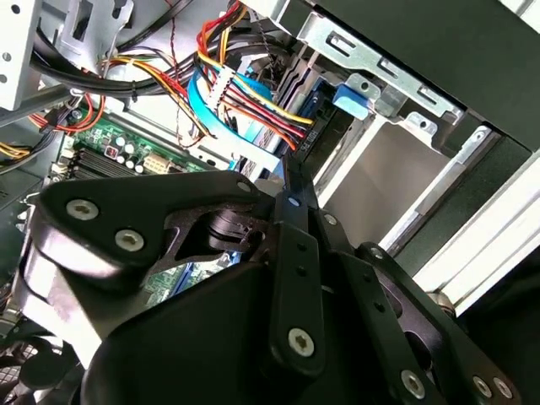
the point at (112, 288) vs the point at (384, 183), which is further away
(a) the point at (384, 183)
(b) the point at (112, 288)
(a)
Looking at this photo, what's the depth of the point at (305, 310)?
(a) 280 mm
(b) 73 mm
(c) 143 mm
(b)
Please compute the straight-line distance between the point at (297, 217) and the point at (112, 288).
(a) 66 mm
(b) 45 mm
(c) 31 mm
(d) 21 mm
(a)
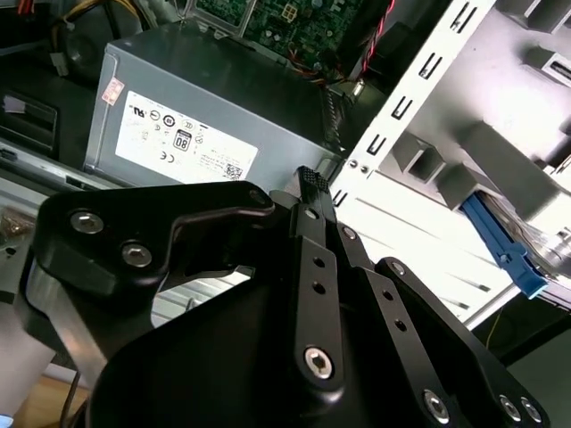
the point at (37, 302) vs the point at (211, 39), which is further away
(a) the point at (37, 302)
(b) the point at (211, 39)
(b)
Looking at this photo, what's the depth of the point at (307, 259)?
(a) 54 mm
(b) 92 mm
(b)
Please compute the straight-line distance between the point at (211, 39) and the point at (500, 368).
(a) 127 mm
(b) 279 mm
(b)
